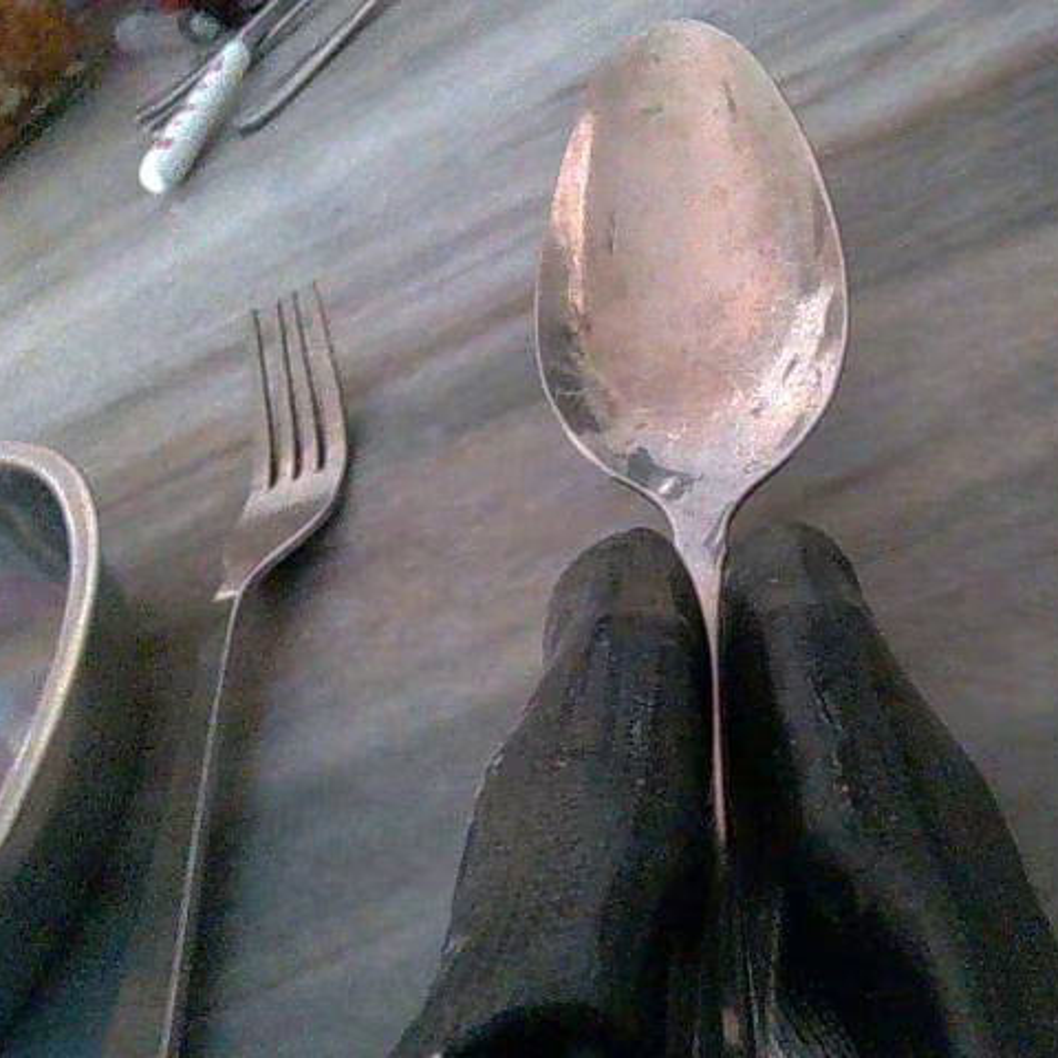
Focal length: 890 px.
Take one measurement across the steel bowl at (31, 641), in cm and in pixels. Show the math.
Actual size ≈ 8.3 cm
Opposite edges: (31, 446), (31, 981)
Size in pixels = 981 - 446 = 535 px
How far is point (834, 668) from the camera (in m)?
0.073
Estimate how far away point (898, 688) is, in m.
0.074
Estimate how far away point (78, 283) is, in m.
0.270
